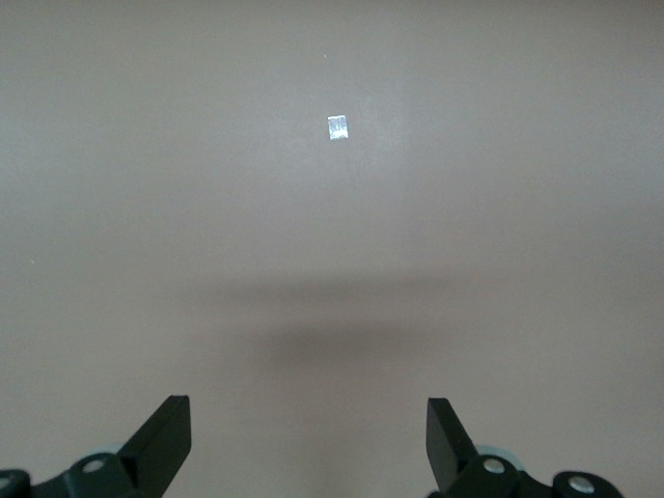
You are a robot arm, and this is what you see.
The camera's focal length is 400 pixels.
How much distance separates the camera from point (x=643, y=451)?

Estimated at 588 mm.

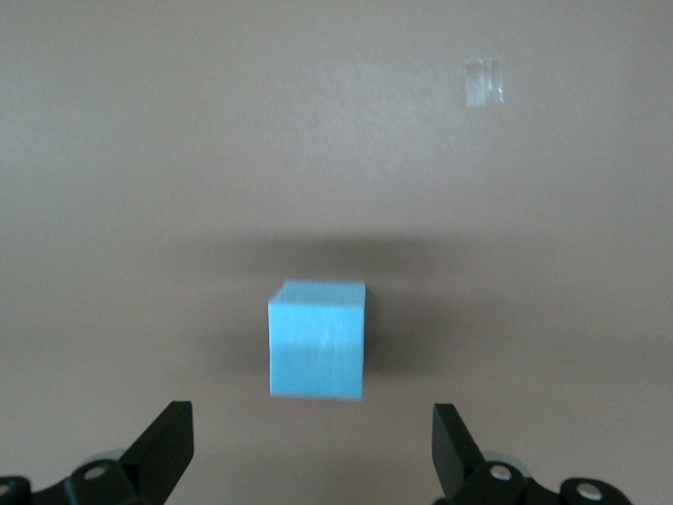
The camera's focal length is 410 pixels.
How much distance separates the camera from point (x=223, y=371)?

Estimated at 325 mm.

